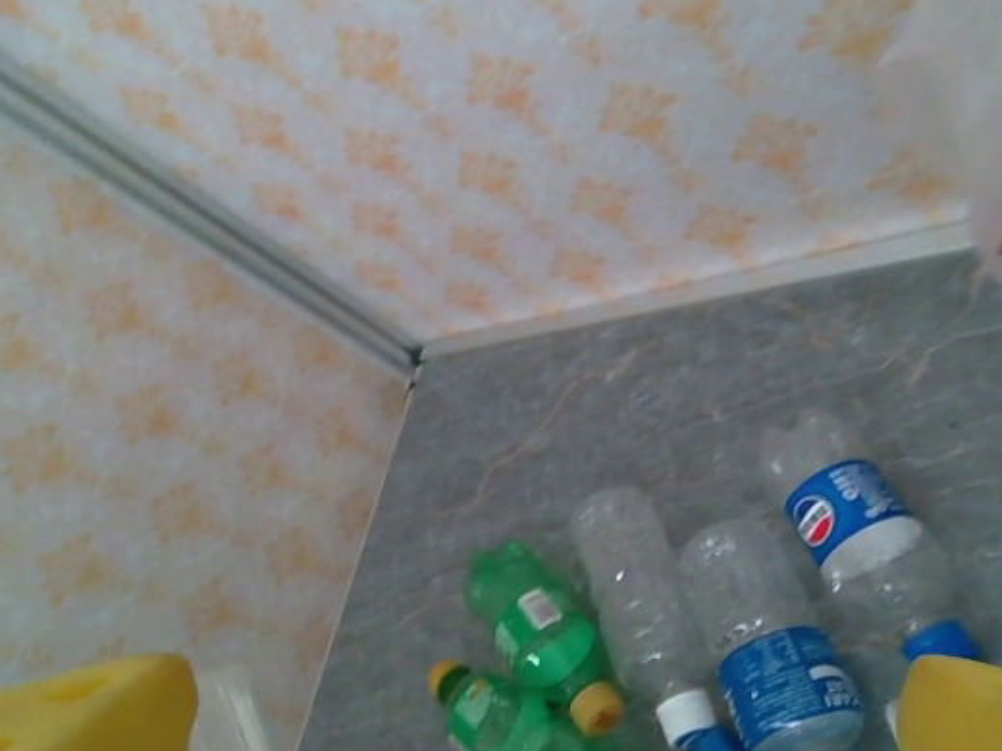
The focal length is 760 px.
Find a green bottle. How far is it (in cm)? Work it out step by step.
Location: (550, 644)
Opposite edges: (511, 669), (579, 612)
Apparent span = √((579 − 511)² + (669 − 612)²) = 89 px
Real span ≈ 5.8 cm
Distance from the camera = focal length × real span / apparent span = 760 × 5.8 / 89 = 49.5 cm
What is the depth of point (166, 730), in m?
0.087
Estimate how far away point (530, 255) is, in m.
0.679
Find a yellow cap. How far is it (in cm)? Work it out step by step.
Location: (598, 707)
Opposite edges: (578, 728), (615, 691)
Apparent span = √((615 − 578)² + (728 − 691)²) = 52 px
Real span ≈ 3.1 cm
Distance from the camera = focal length × real span / apparent span = 760 × 3.1 / 52 = 45.3 cm
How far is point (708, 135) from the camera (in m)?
0.508
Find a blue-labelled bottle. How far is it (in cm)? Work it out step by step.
Location: (791, 692)
Opposite edges: (727, 697), (835, 654)
Apparent span = √((835 − 727)² + (697 − 654)²) = 116 px
Real span ≈ 5.9 cm
Distance from the camera = focal length × real span / apparent span = 760 × 5.9 / 116 = 38.7 cm
